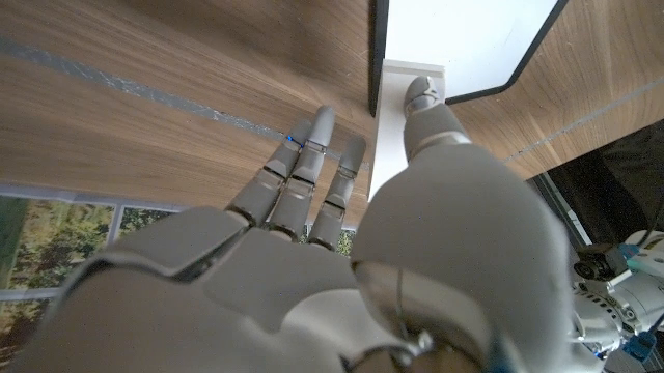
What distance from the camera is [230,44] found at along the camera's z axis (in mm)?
232

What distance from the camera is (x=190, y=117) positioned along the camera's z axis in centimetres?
29.6

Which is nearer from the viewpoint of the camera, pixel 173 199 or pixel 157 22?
pixel 157 22

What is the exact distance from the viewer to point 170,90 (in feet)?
0.85

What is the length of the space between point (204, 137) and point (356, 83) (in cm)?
22.3

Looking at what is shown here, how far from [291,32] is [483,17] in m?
0.21

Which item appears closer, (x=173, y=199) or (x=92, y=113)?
(x=92, y=113)

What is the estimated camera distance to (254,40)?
0.23m

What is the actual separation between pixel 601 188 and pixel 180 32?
1.76 meters

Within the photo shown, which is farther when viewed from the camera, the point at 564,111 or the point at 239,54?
the point at 564,111

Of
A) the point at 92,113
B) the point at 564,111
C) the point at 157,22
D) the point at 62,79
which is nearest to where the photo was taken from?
the point at 157,22

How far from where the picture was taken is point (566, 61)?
1.104 feet

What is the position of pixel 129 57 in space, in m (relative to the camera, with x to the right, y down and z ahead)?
(-0.202, -0.124, 0.225)

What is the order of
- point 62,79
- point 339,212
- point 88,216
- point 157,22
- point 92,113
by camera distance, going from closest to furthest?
point 339,212, point 157,22, point 62,79, point 92,113, point 88,216

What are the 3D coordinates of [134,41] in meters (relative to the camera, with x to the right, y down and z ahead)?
(-0.188, -0.132, 0.214)

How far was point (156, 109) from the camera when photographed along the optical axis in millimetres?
277

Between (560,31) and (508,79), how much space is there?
65 millimetres

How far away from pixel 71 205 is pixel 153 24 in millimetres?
347

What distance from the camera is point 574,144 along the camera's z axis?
22.28 inches

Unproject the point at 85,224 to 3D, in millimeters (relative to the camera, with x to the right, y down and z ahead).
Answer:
(-406, 44, 373)

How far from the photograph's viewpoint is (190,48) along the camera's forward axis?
0.23m

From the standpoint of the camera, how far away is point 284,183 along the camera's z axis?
0.412 ft

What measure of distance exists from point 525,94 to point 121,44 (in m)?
0.54
